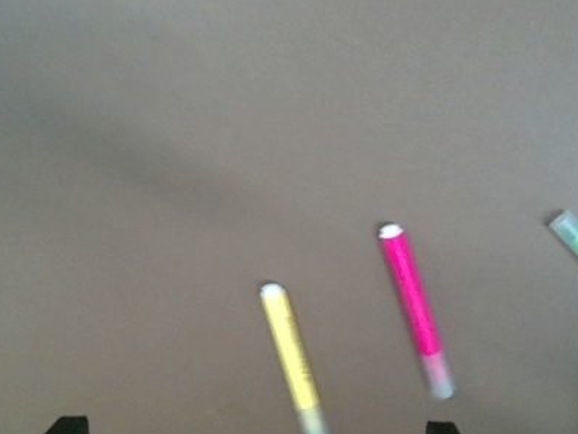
[INFO] camera range to the yellow pen: 41.2 centimetres.
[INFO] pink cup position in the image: No pink cup visible.
